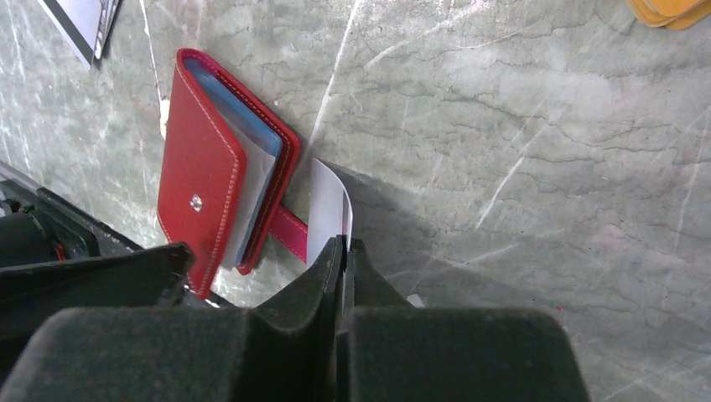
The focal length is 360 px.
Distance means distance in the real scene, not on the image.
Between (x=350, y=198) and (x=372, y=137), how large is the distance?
0.03 m

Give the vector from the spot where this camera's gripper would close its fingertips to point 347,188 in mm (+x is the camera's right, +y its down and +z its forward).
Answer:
(-1, -24, 10)

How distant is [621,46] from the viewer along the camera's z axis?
3.65 inches

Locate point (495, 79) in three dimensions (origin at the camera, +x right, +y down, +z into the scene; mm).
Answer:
(41, -37, 112)

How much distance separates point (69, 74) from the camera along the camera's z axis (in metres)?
0.26

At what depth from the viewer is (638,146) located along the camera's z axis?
9.8 centimetres

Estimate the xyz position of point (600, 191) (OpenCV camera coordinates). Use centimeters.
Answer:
(7.1, -0.2, 10.7)

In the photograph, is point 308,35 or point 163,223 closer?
point 308,35

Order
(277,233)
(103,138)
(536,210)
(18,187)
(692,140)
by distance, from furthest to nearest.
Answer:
(18,187) → (103,138) → (277,233) → (536,210) → (692,140)

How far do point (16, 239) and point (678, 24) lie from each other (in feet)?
1.68

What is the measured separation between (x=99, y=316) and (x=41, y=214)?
46.7 cm

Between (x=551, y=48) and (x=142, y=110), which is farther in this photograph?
(x=142, y=110)

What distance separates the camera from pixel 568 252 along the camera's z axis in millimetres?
119

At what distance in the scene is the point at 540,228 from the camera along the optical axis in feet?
0.40

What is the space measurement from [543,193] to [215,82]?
14.4 centimetres

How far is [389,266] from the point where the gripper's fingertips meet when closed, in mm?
25

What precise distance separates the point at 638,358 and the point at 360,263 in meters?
0.10

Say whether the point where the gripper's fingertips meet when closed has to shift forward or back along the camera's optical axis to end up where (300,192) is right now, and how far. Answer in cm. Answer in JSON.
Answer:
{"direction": "forward", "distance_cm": 2.6}

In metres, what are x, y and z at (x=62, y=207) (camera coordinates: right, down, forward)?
(-0.302, 0.008, 0.363)

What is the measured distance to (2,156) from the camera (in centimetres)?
42.2

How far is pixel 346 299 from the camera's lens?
3.30 inches

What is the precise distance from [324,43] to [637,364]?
15.7cm

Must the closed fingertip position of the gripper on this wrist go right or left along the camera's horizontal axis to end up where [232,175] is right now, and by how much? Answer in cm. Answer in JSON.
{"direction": "left", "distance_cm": 4.8}

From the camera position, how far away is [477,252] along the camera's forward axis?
136mm

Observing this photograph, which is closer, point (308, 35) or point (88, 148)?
point (308, 35)

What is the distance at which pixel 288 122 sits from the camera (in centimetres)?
16.3

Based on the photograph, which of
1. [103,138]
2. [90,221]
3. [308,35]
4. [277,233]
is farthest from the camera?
[90,221]
